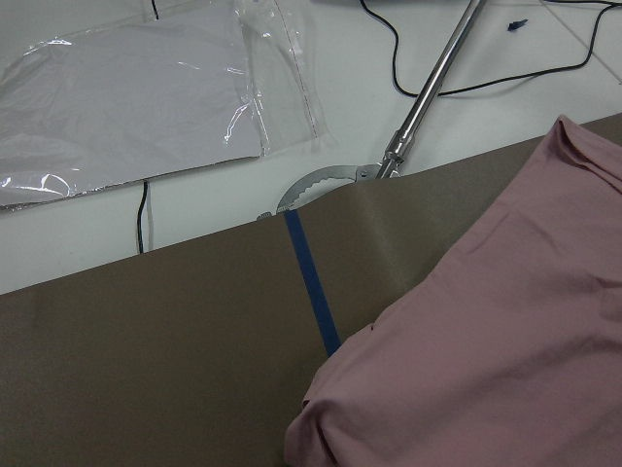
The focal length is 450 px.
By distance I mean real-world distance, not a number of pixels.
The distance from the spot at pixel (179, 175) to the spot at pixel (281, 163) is 115 millimetres.
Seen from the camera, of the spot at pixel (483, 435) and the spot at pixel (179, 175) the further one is the spot at pixel (179, 175).
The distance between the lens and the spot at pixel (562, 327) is 276 millimetres.
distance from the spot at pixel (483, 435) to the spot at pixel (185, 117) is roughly 461 millimetres
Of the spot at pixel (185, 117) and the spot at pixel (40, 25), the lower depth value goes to the spot at pixel (185, 117).
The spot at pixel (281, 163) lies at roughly 501 millimetres from the camera.
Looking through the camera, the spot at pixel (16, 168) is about 529 millimetres away.
